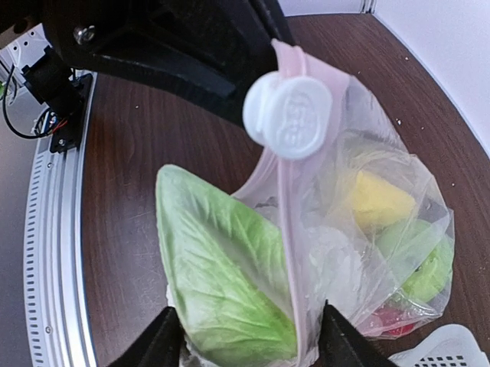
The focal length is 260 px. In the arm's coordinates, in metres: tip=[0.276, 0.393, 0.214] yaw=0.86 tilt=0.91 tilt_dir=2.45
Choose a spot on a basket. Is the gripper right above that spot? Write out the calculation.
Basket: at (442, 349)
Where the gripper would land: (253, 320)
Offset right in the picture ≈ 0.178 m
Offset up in the picture ≈ -0.062 m
Picture right, in the arm's axes = (cos(yaw), sin(yaw)) = (cos(0.86), sin(0.86)) = (0.652, 0.758)
Picture up, in the arm's axes = (-sin(yaw), cos(yaw)) = (-0.758, 0.652)
Move = offset right × picture right + offset up × picture up = 0.178 × (0.652, 0.758) + (-0.062) × (-0.758, 0.652) = (0.163, 0.094) m
New position = tip + move = (0.276, 0.393) + (0.163, 0.094) = (0.439, 0.487) m
Distance to move = √(0.163² + 0.094²) = 0.188 m
Lined up (within 0.02 m)? 0.188 ≥ 0.02, so no
